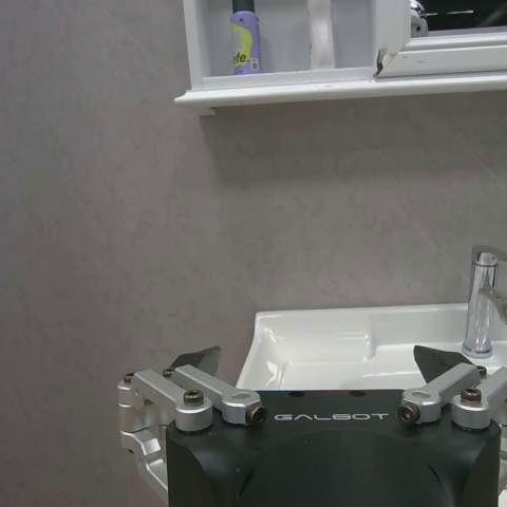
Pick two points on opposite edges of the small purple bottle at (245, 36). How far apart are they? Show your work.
True size: about 4.0 cm
Opposite edges: (233, 37), (259, 36)
Apparent size = sqrt((259 - 233)^2 + (37 - 36)^2) = 26 px
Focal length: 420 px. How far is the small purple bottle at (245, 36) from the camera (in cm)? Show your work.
Depth = focal length * true size / apparent size = 420 * 4.0 / 26 = 64.6 cm
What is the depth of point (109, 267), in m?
0.78
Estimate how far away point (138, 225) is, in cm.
76.1
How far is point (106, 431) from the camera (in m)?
0.86
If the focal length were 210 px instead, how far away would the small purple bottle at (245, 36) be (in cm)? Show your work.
Depth = focal length * true size / apparent size = 210 * 4.0 / 26 = 32.3 cm
